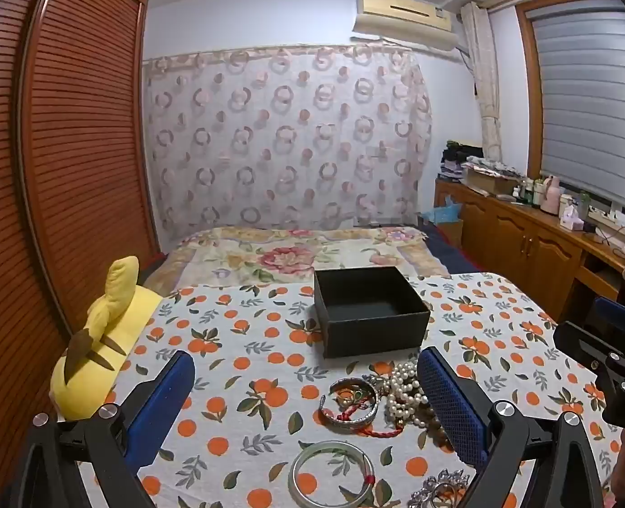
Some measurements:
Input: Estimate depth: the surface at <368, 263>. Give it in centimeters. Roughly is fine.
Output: Estimated at 123 cm.
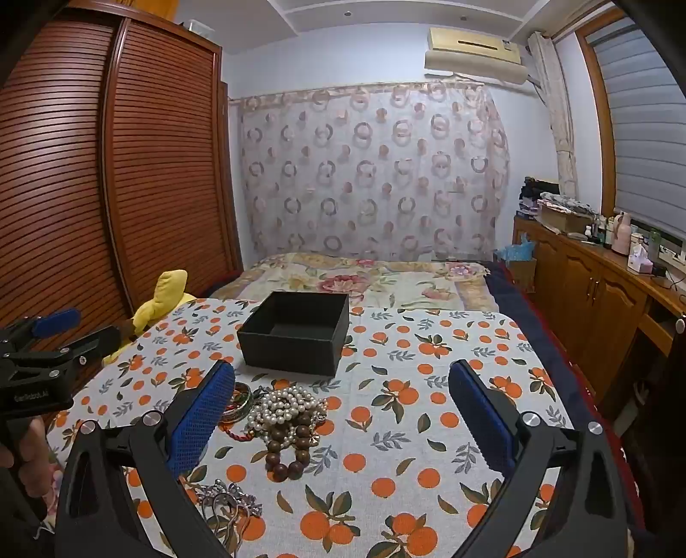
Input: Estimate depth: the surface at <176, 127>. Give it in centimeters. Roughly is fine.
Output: Estimated at 85 cm.
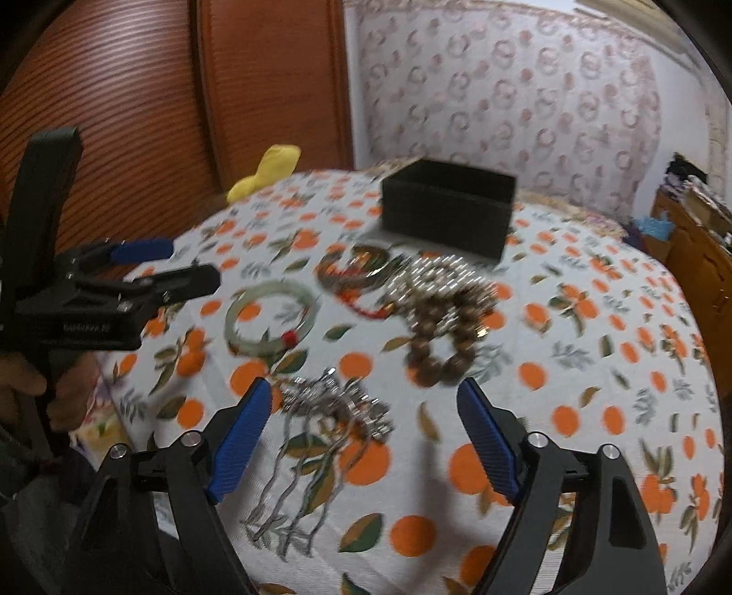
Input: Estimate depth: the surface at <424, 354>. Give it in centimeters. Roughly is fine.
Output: Estimated at 16 cm.
